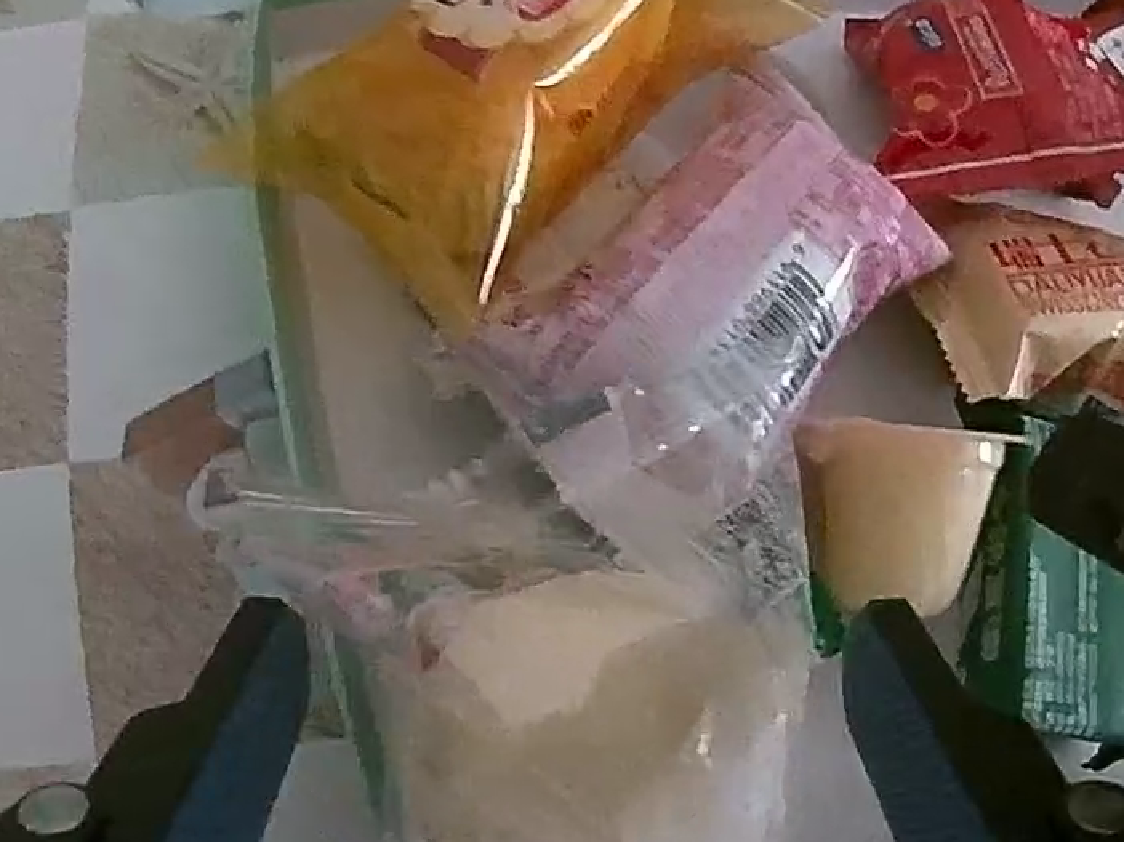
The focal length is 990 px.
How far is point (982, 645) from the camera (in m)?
0.184
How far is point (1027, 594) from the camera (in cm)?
17.5
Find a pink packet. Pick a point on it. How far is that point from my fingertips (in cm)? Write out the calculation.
Where the fingertips would meet: pixel (567, 618), depth ≈ 13.1 cm
Pink packet: pixel (754, 255), depth ≈ 16.4 cm
Ahead = object depth - fingertip depth = 16.4 - 13.1 = 3.3 cm
Right of the fingertips ≈ 3.2 cm
Down from the fingertips ≈ -5.3 cm
Total distance = √(ahead² + right² + down²) = √(3.3² + 3.2² + (-5.3)²) = 7.0 cm
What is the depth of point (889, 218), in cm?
18.0
